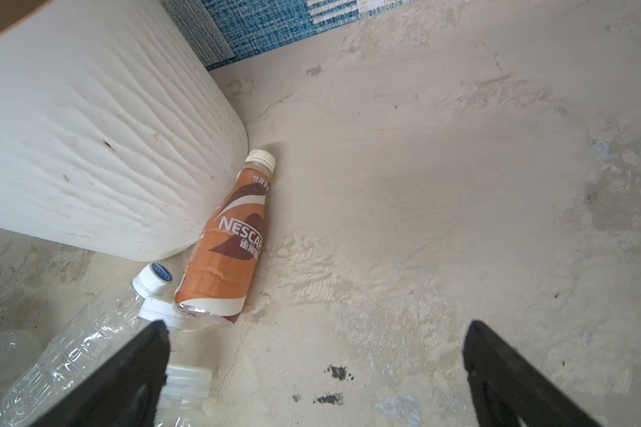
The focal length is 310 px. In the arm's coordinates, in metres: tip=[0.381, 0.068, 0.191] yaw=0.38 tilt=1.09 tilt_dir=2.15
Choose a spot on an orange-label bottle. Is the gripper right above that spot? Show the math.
Orange-label bottle: at (232, 251)
Spot straight below the gripper: (394, 370)
Offset right in the image ≈ -0.118 m
Offset up in the image ≈ 0.082 m
Image right, in the arm's axes = (cos(yaw), sin(yaw)) = (cos(0.38), sin(0.38)) = (0.929, 0.371)
Image up, in the arm's axes = (-sin(yaw), cos(yaw)) = (-0.371, 0.929)
Move = offset right × image right + offset up × image up = -0.118 × (0.929, 0.371) + 0.082 × (-0.371, 0.929) = (-0.140, 0.032) m
Goal = tip + move = (0.381, 0.068) + (-0.140, 0.032) = (0.241, 0.100) m
Length of the move = √((-0.140)² + 0.032²) = 0.144 m
Lined up (within 0.02 m)? 0.144 ≥ 0.02, so no
